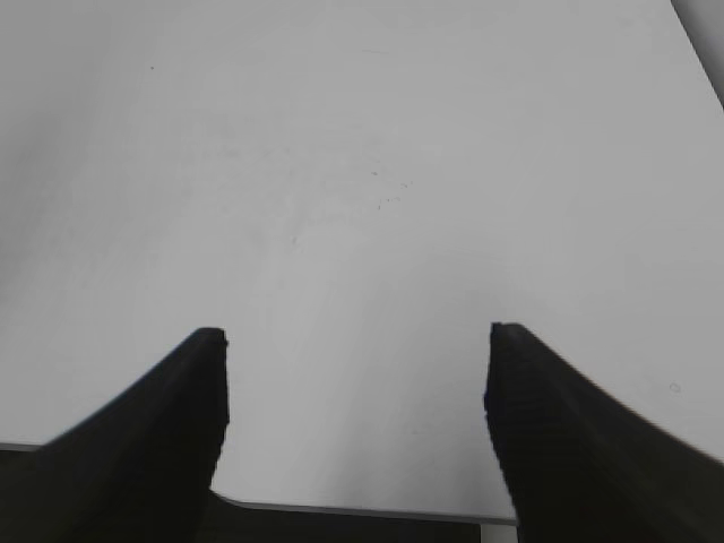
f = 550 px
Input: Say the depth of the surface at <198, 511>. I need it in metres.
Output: approx. 0.103 metres
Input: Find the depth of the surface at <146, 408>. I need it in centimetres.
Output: approx. 8.5 centimetres
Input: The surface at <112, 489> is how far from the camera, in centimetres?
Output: approx. 6.8 centimetres
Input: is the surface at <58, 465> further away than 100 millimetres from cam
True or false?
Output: false
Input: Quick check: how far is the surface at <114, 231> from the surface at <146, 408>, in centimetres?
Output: approx. 38.3 centimetres
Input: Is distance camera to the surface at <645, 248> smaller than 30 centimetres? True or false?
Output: false
